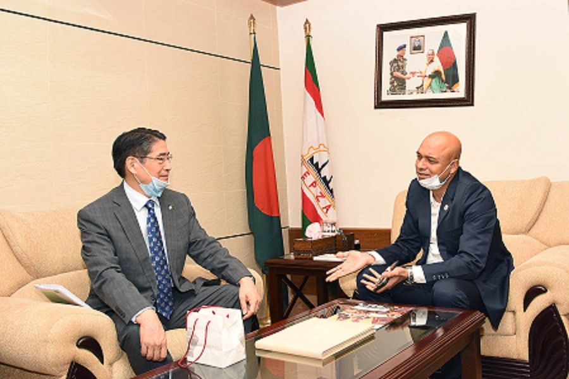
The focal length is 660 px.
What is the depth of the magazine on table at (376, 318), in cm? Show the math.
Endpoints: (338, 305), (409, 312)
Physical size ~ 29.0 cm
Size in the image = sqrt((409 - 338)**2 + (312 - 305)**2) = 71 px
Distance = focal length * physical size / size in the image = 660 * 29.0 / 71 = 269.6 cm
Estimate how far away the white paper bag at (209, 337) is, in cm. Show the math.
Endpoints: (182, 357), (245, 357)
Physical size ~ 20.9 cm
Size in the image = 245 - 182 = 63 px
Distance = focal length * physical size / size in the image = 660 * 20.9 / 63 = 219.0 cm
